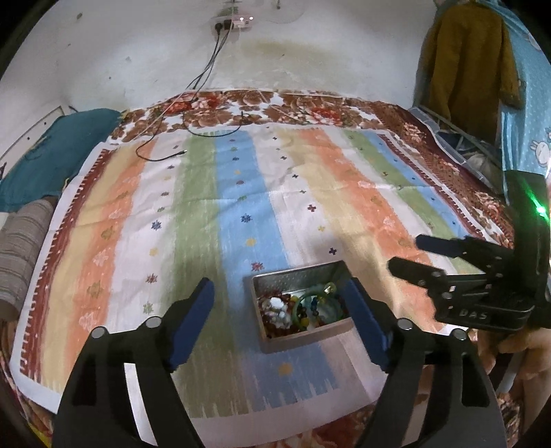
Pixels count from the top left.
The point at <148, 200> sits 43.0 centimetres from the camera.
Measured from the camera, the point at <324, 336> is 25.5 centimetres away.
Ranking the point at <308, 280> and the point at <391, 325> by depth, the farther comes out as the point at <308, 280>.
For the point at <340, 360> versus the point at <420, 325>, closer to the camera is the point at <340, 360>.
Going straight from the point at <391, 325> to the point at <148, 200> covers 51.4 centimetres.
